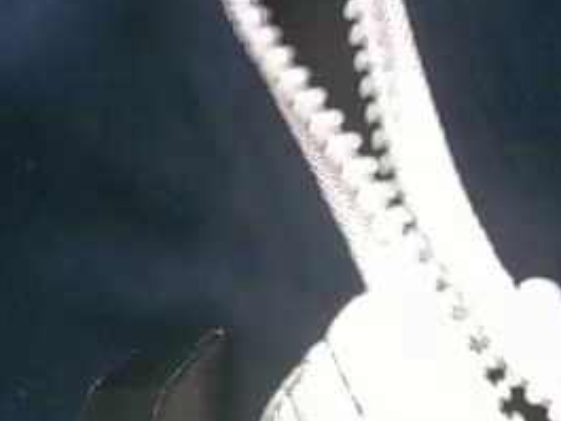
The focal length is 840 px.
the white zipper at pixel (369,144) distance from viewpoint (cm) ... 10.6
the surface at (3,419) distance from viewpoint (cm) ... 9.4
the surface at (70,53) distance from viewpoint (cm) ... 10.5
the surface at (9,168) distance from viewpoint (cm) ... 9.9
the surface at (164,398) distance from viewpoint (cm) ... 7.7
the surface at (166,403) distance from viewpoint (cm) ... 7.7
